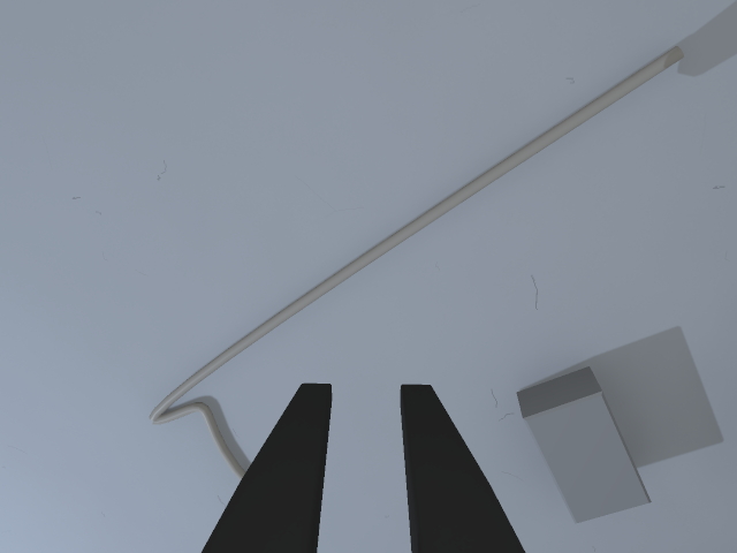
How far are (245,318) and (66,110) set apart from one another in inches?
3.72

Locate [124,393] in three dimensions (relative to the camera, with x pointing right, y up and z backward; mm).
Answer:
(-101, -48, -221)

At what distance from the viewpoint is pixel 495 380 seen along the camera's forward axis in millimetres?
197

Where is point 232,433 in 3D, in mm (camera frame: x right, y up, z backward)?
(-57, -65, -221)

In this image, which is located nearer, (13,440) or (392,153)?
(392,153)

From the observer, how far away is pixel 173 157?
18.3cm

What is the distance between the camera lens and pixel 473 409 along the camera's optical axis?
0.663 ft

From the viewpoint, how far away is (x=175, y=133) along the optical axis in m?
0.18

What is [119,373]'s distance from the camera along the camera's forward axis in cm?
21.8

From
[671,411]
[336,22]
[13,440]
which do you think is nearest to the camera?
[336,22]

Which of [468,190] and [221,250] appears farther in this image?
[221,250]

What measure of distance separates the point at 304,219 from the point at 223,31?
0.06m

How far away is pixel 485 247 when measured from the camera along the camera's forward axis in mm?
180

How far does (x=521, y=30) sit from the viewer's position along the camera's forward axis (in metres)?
0.16

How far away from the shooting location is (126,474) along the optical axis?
0.24 m

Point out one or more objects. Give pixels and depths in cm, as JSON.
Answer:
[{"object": "block", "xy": [582, 446], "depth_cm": 18.1}]

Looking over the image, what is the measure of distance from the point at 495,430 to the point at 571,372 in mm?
37
